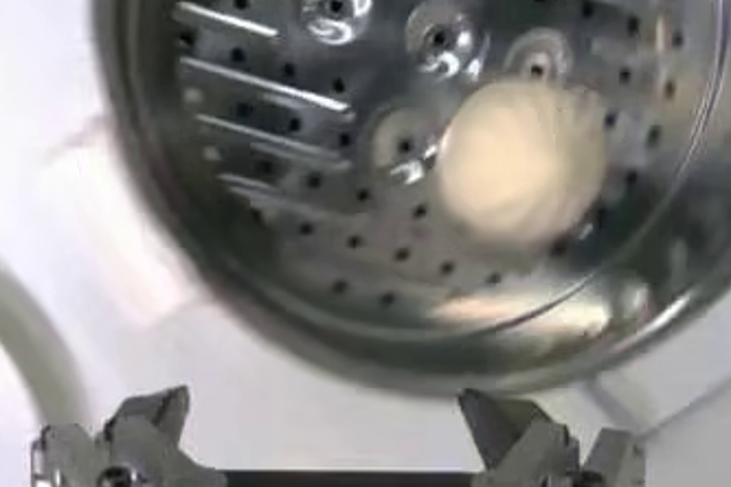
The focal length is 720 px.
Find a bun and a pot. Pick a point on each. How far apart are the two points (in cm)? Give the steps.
Bun: at (525, 163), depth: about 30.9 cm
Pot: at (244, 112), depth: about 34.0 cm
Gap across the image: about 12.6 cm
Depth gap = 34.0 - 30.9 = 3.1 cm
Distance = sqrt(gap across the image^2 + depth gap^2) = sqrt(12.6^2 + 3.1^2) = 13.0 cm
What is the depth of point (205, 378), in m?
0.507
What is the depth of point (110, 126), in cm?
27.3
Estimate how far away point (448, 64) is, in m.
0.342
